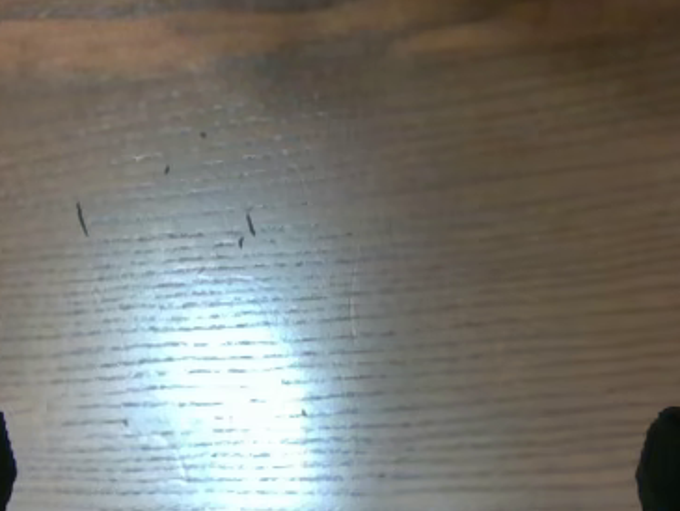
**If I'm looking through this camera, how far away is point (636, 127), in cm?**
16.6

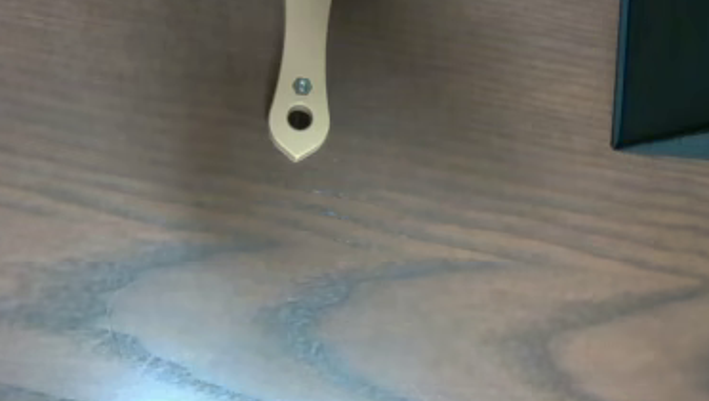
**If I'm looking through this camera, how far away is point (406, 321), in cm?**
27.1

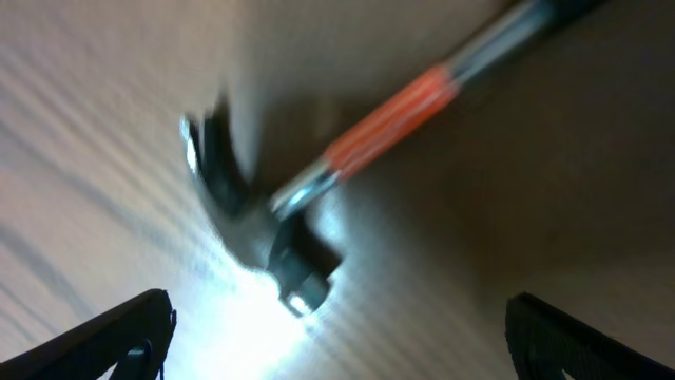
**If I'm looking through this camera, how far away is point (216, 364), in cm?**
13.6

